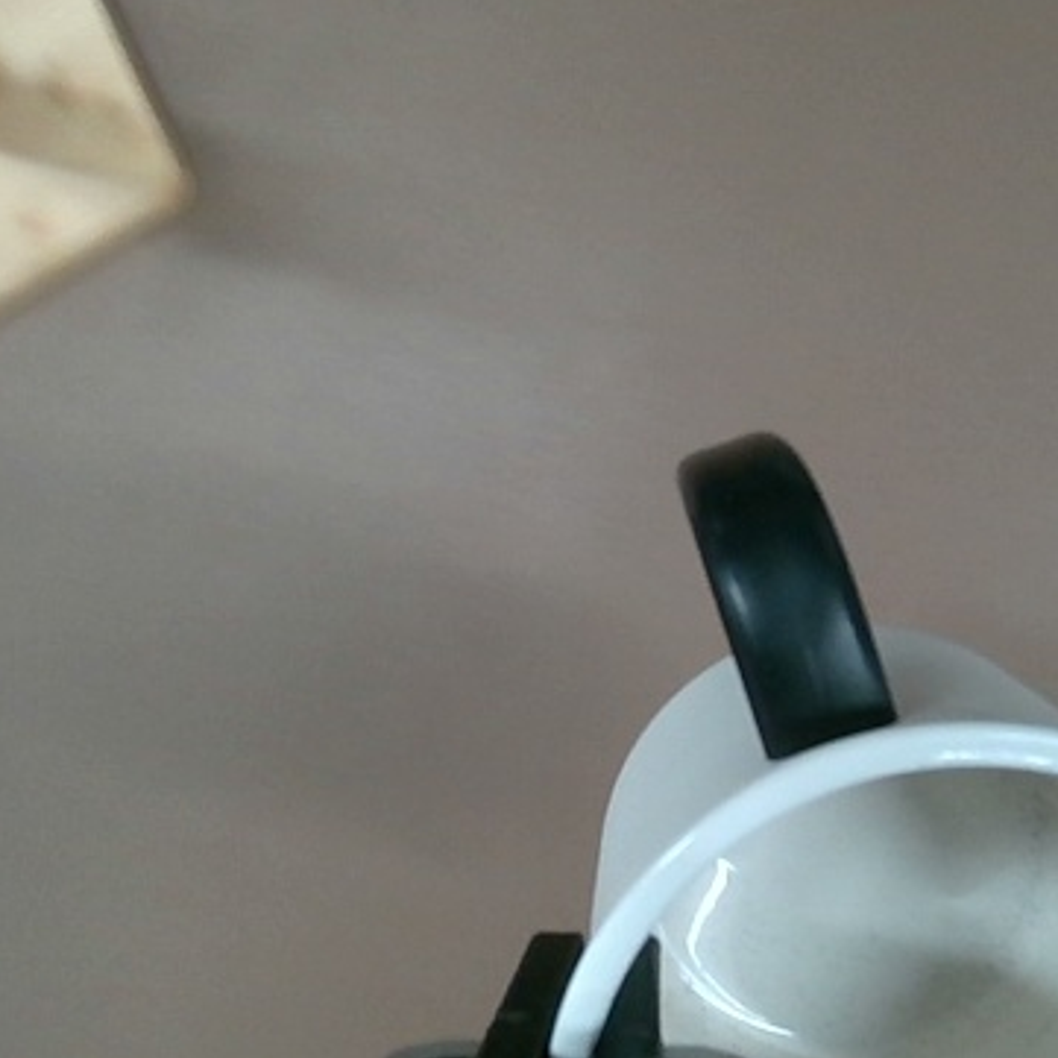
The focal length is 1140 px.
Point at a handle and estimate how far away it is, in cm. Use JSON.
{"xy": [778, 593], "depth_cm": 13.2}
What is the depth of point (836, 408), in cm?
42.3
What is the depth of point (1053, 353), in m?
0.411
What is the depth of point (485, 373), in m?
0.441
